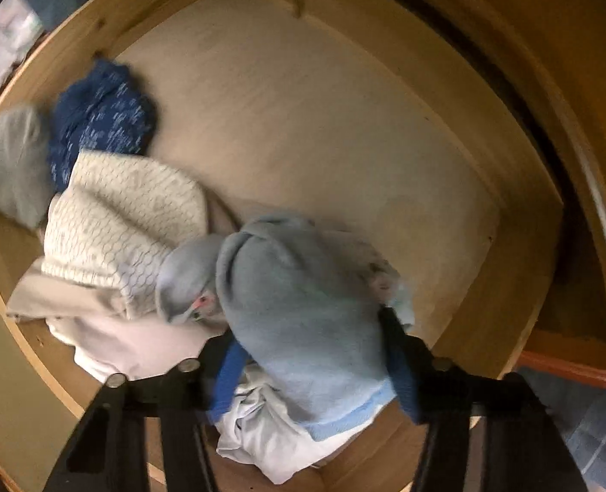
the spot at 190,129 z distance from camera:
5.9 inches
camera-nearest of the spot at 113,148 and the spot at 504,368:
the spot at 504,368
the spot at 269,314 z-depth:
3.6 inches
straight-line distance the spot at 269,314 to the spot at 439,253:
5.6 inches
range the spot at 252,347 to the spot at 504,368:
5.6 inches
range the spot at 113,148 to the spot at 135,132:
0.7 inches
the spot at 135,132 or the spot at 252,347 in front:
the spot at 252,347
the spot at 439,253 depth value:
6.9 inches
